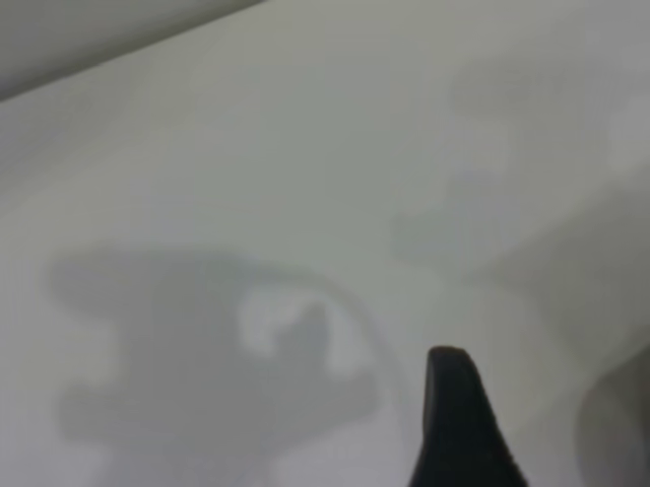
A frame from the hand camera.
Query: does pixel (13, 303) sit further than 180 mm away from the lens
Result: Yes
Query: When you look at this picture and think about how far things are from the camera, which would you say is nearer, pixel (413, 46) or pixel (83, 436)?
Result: From the camera's viewpoint, the closer of pixel (413, 46) and pixel (83, 436) is pixel (83, 436).
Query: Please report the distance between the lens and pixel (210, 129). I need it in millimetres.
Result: From the lens, pixel (210, 129) is about 339 mm away.
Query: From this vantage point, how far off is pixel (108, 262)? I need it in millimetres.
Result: In this image, the depth of pixel (108, 262) is roughly 317 mm.
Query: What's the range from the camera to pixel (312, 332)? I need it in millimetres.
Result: Pixel (312, 332) lies at roughly 330 mm from the camera.
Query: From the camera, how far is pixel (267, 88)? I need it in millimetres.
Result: The z-distance from the camera to pixel (267, 88) is 350 mm.
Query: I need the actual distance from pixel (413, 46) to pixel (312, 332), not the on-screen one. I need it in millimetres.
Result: The real-world distance between pixel (413, 46) and pixel (312, 332) is approximately 180 mm.
